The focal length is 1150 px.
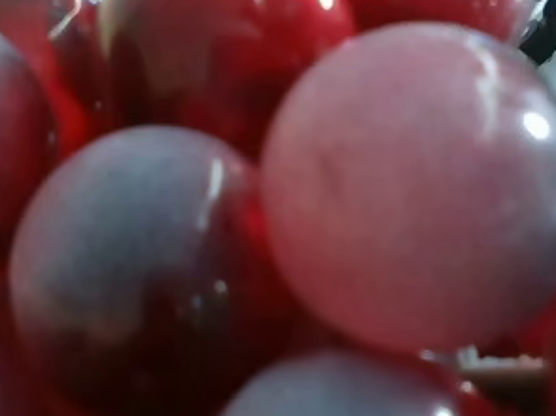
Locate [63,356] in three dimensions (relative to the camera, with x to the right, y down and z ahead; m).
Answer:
(-0.016, 0.011, 0.084)

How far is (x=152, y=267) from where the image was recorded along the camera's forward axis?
0.082 meters

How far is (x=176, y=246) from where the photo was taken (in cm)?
8.2

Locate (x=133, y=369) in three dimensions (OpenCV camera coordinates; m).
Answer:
(-0.011, 0.012, 0.084)

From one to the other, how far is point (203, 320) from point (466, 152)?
0.023 m

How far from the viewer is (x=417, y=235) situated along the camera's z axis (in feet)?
0.246

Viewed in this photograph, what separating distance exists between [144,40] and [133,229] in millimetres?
20

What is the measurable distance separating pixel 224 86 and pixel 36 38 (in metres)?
0.019

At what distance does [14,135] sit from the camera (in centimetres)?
8.8

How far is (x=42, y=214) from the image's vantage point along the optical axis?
85 millimetres

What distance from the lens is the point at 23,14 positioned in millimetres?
102

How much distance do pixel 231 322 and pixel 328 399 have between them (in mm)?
10

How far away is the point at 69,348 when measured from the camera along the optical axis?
8.4cm

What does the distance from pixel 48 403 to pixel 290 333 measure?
0.020 meters

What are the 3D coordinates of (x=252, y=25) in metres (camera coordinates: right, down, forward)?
(-0.002, -0.015, 0.092)

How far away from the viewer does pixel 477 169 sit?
0.243 feet

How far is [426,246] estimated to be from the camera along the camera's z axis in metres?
0.075
